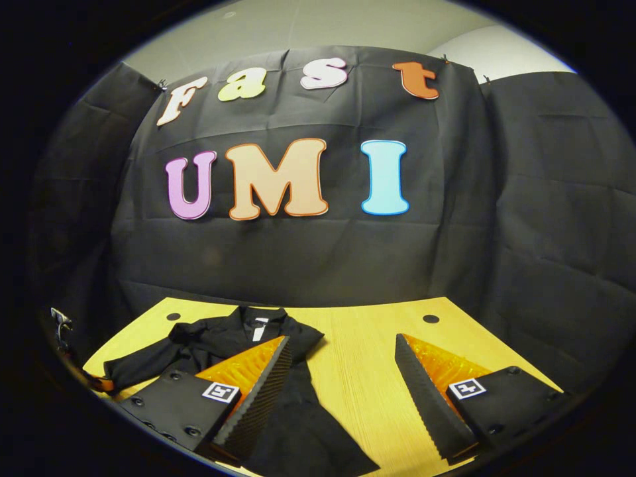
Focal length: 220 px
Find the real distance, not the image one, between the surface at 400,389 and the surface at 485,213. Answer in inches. about 30 in
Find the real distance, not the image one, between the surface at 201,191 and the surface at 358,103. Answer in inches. about 27 in
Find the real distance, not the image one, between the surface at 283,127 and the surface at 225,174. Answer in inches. about 11 in
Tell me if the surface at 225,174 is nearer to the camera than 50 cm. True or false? false
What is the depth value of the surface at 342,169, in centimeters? about 69 cm
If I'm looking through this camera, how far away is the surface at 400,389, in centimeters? about 29 cm
